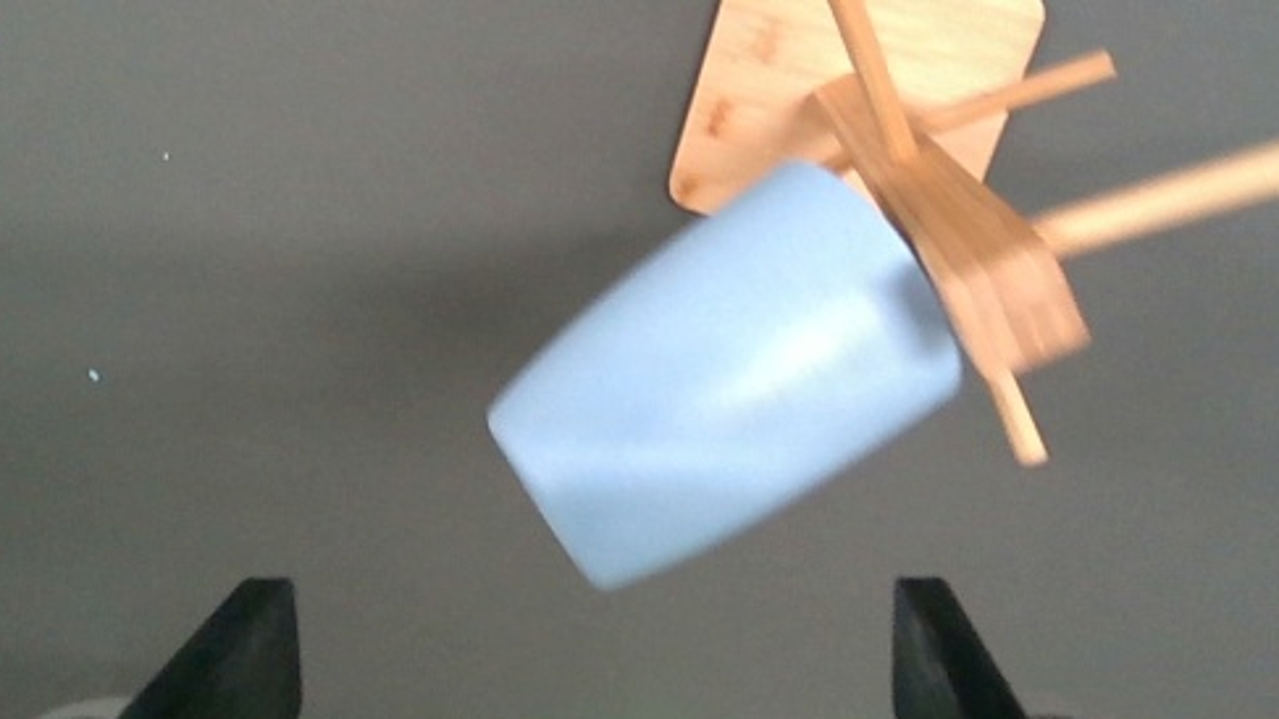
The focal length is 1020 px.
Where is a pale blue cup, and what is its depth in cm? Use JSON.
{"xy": [778, 342], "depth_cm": 24.2}
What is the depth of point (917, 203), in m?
0.28
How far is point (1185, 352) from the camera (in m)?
0.57
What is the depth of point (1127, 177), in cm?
54.8
